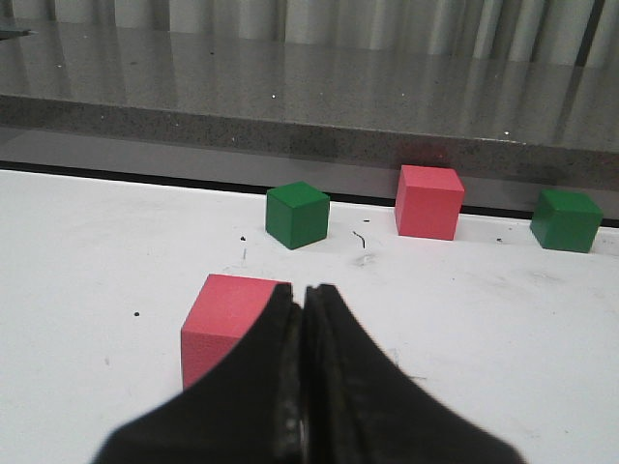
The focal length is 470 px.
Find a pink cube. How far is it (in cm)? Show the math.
Position in the image: (429, 200)
Opposite edges: (426, 238), (432, 167)
Size in the image = √((432 - 426)² + (238 - 167)²) = 71 px
Physical size ≈ 8.2 cm
Depth = focal length × physical size / size in the image = 470 × 8.2 / 71 = 54.3 cm
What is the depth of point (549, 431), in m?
0.307
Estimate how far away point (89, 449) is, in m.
0.275
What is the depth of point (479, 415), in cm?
31.5
